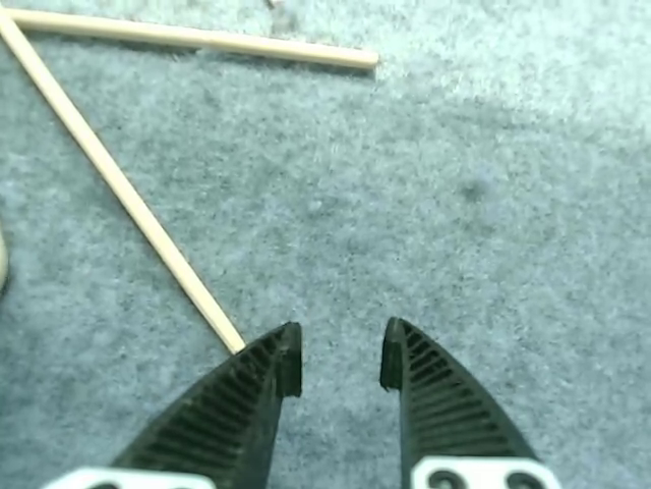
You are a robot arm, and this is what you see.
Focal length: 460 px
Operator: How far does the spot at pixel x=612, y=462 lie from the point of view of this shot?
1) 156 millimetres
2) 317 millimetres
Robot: 1) 156 millimetres
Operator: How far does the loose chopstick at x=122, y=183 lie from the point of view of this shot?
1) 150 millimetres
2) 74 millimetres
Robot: 1) 150 millimetres
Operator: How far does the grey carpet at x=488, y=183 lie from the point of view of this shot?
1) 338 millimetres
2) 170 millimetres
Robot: 2) 170 millimetres
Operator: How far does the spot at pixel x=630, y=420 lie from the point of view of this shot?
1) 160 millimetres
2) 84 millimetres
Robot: 1) 160 millimetres
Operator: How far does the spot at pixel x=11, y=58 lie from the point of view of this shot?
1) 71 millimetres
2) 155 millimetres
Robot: 2) 155 millimetres
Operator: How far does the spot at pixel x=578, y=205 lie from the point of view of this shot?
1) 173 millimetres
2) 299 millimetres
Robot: 1) 173 millimetres
